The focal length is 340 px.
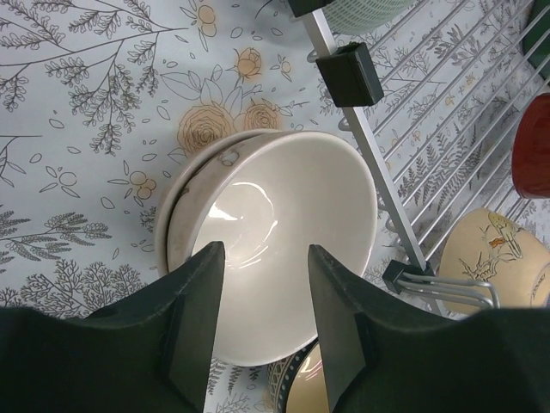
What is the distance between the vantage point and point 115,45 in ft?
0.593

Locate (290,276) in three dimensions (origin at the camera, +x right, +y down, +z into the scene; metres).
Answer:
(0.014, 0.040, 0.204)

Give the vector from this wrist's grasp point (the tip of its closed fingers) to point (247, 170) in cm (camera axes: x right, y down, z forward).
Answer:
(-1.0, -4.0, 3.9)

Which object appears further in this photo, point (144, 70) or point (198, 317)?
point (144, 70)

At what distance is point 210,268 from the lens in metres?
0.117

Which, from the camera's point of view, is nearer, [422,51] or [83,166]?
[83,166]

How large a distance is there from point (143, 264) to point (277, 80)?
0.154m

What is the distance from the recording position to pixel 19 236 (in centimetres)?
17.7

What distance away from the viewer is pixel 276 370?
24.2cm

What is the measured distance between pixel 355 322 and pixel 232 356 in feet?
0.340

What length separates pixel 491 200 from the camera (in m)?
0.423

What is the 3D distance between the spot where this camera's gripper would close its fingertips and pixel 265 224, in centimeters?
6.2

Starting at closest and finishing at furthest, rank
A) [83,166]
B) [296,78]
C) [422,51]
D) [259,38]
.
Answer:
1. [83,166]
2. [259,38]
3. [296,78]
4. [422,51]

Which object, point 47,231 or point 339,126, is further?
point 339,126

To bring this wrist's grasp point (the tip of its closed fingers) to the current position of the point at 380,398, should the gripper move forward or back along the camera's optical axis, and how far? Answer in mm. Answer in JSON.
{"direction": "back", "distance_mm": 86}

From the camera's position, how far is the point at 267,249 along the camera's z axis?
21.2cm

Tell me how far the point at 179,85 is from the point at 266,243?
110 millimetres

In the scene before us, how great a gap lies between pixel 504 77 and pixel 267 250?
1.245 ft

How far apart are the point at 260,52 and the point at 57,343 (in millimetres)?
224

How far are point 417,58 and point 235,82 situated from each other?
189 mm

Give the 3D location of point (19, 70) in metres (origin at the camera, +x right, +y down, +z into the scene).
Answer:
(-0.121, -0.067, 0.162)

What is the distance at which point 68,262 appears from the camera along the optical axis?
0.192 metres

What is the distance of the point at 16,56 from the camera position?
0.526 feet

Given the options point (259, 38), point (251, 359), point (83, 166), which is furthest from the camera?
point (259, 38)

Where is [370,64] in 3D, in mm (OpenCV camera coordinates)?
(51, -72, 167)

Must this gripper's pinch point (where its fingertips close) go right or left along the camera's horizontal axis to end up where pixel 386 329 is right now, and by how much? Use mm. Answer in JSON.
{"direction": "right", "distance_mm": 20}

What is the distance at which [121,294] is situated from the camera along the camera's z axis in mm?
212
